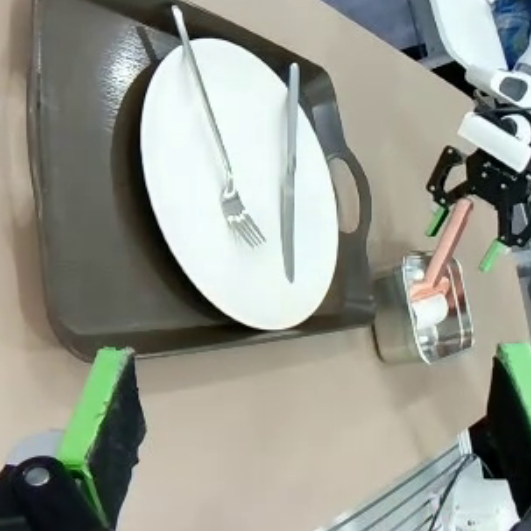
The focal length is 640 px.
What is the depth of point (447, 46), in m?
1.35
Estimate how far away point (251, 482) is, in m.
0.46
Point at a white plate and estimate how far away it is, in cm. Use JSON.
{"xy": [235, 276], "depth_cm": 50.1}
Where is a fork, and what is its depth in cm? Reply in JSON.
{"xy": [244, 226], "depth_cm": 52.3}
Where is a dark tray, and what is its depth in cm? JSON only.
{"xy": [116, 284], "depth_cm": 41.1}
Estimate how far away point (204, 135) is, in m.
0.51
